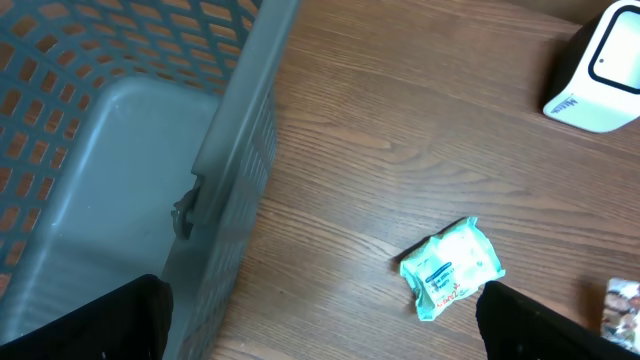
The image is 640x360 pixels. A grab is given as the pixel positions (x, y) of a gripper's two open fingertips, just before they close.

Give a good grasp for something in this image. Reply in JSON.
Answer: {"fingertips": [[425, 231], [465, 300]]}

